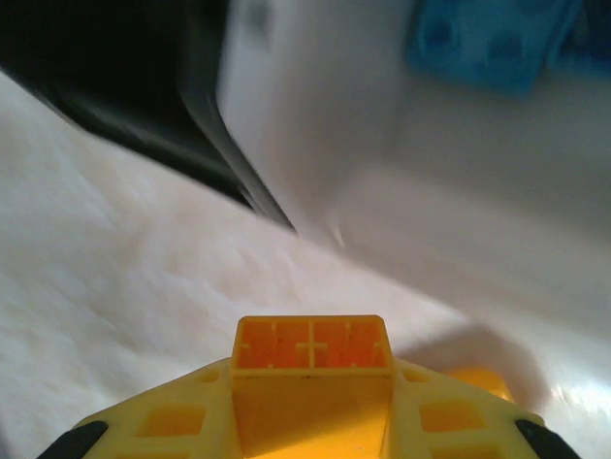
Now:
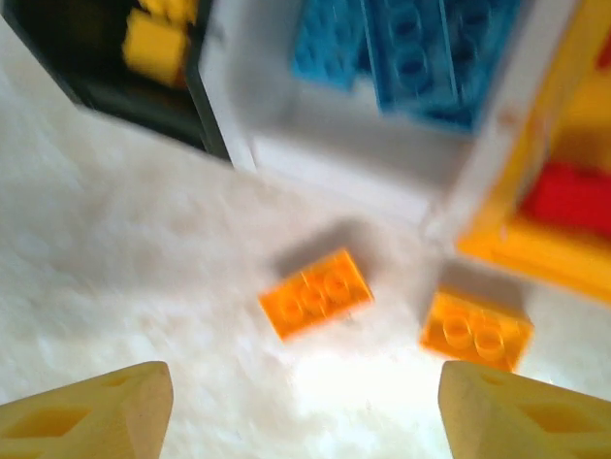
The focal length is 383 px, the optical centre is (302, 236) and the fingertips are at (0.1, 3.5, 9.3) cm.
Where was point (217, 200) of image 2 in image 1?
[279, 258]
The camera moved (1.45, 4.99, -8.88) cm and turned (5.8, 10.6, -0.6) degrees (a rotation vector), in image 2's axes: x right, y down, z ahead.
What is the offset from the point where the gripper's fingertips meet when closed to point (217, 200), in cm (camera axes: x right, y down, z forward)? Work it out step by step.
Match in image 1: (279, 258)
Lens distortion: small
Without the rotation = (279, 258) rotated by (-5.8, -10.6, 0.6) degrees = (205, 298)
Parallax in y = 298 - 200 = 98 px
Pixels from centre = 298 - 236 = 62 px
Depth = (focal length * move down - pixels from centre * move ahead) / parallax = (383 * 4.99 - 62 * (-8.88)) / 98 = (1911.17 - (-550.56)) / 98 = 2461.73 / 98 = 25.1 cm
Right of the camera = (x - centre x) * depth / focal length = (217 - 302) * 25.1 / 383 = -5.6 cm
Down from the camera = (y - centre y) * depth / focal length = (200 - 236) * 25.1 / 383 = -2.4 cm
Offset = (right, down, depth) - fingertips = (-5.6, -2.4, 25.1) - (0.1, 3.5, 9.3) = (-5.7, -5.9, 15.8) cm
Between the fingers? no
